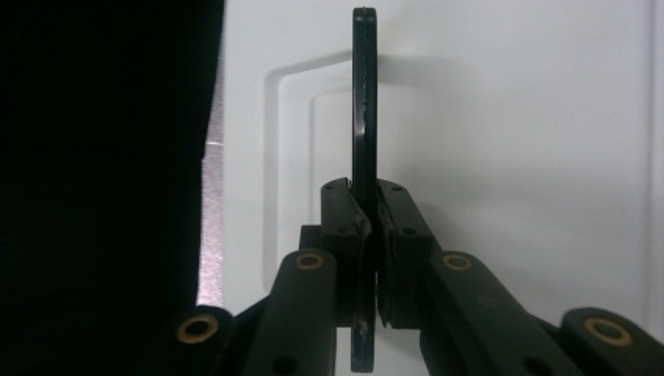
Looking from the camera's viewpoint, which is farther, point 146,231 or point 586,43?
point 146,231

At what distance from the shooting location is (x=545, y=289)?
5.73 inches

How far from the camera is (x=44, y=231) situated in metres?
0.782

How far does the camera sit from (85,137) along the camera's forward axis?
0.826 m

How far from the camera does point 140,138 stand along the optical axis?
795 millimetres

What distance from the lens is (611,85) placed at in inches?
5.14

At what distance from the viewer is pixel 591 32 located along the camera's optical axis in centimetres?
13.4

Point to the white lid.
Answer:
[508, 157]

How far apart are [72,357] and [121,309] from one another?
141 mm

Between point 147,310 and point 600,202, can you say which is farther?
point 147,310

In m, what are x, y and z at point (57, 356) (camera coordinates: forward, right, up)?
(0.809, -0.655, -0.401)

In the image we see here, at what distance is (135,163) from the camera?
861mm

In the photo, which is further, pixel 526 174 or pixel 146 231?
pixel 146 231

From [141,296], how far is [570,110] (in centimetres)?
99.8

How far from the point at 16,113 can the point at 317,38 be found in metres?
0.875

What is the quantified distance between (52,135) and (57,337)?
18.92 inches

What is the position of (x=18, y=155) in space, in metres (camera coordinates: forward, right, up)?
(0.751, -0.696, 0.073)

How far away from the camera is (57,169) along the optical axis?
2.611ft
